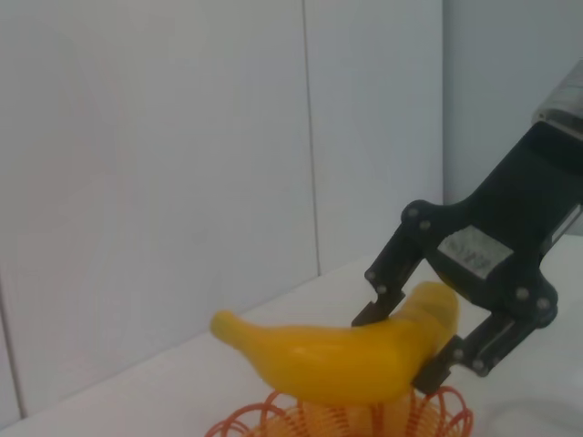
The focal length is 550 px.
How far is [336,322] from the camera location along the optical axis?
1.927 ft

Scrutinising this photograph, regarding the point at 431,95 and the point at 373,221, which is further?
the point at 431,95

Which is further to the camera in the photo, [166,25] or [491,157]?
[491,157]

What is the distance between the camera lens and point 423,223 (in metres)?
0.307

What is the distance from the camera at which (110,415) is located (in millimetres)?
444

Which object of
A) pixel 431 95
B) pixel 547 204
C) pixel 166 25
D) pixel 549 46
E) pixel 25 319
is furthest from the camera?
pixel 431 95

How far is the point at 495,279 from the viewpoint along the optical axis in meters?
0.279

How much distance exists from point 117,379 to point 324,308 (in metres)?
0.236

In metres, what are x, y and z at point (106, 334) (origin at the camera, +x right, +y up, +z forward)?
(-0.158, -0.100, 0.494)

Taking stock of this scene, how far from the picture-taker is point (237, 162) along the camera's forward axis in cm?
58.9

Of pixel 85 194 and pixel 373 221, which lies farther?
pixel 373 221

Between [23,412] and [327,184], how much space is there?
0.428m

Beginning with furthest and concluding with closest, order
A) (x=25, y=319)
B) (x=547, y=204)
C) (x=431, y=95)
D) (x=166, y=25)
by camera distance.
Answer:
(x=431, y=95)
(x=166, y=25)
(x=25, y=319)
(x=547, y=204)

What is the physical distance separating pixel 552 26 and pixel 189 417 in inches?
28.79

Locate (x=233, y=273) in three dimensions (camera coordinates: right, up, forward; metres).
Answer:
(-0.057, -0.057, 0.606)

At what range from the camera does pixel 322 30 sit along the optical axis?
670 millimetres

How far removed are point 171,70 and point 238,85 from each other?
8.6cm

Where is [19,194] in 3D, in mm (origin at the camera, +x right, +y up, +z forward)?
(-199, 20, 420)

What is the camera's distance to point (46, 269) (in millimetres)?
444

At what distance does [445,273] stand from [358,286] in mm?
396

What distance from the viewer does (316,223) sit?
0.710 meters

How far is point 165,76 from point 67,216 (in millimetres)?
153

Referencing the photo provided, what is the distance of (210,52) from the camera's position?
54.3cm
